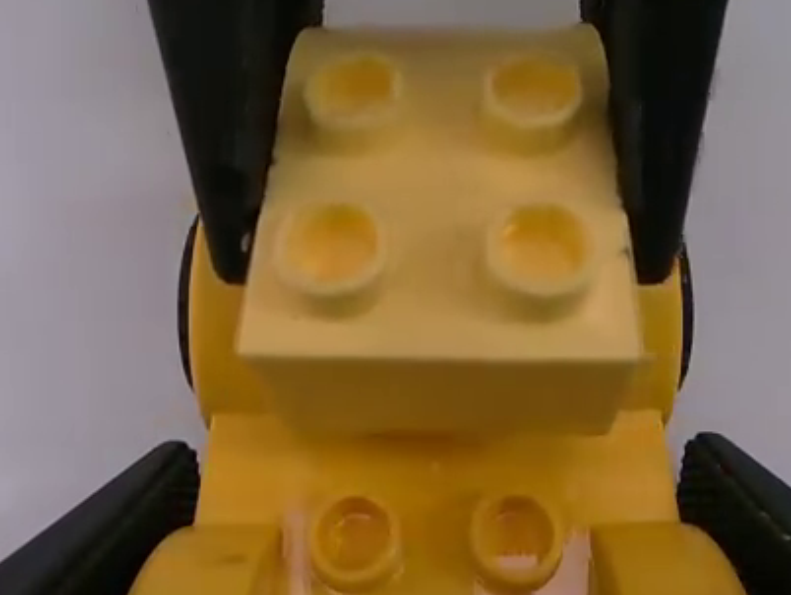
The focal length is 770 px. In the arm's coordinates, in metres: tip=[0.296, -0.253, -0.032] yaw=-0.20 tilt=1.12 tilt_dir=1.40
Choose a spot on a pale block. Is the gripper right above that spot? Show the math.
Pale block: at (431, 235)
Going straight down, the gripper lands at: (441, 481)
Error right in the picture ~ 0.001 m
Error up in the picture ~ 0.010 m
Picture right, in the arm's axes = (cos(yaw), sin(yaw)) = (cos(-0.20), sin(-0.20)) = (0.980, -0.199)
Picture up, in the arm's axes = (-sin(yaw), cos(yaw)) = (0.199, 0.980)
Move = error right * picture right + error up * picture up = 0.001 * (0.980, -0.199) + 0.010 * (0.199, 0.980) = (0.003, 0.010) m
Target = tip + move = (0.296, -0.253) + (0.003, 0.010) = (0.299, -0.243) m
Distance to move = sqrt(0.003**2 + 0.010**2) = 0.010 m
Lined up (within 0.02 m)? 0.010 < 0.02, so yes
